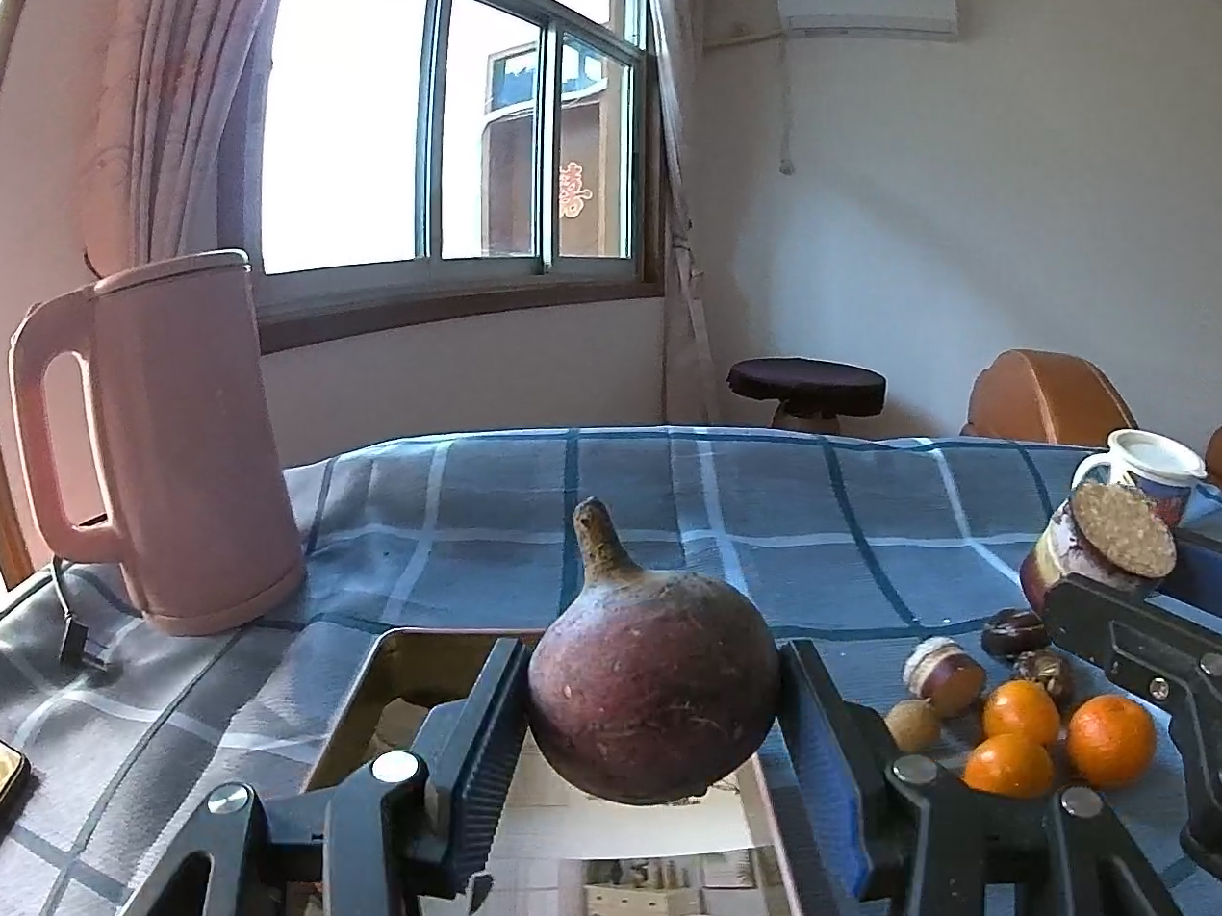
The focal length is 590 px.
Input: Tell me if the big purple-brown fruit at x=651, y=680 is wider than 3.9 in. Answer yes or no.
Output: No.
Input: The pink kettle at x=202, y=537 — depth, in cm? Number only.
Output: 28.4
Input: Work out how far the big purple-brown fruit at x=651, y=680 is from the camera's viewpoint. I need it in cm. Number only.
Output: 9.2
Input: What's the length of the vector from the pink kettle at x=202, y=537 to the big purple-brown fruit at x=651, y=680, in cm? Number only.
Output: 33.2
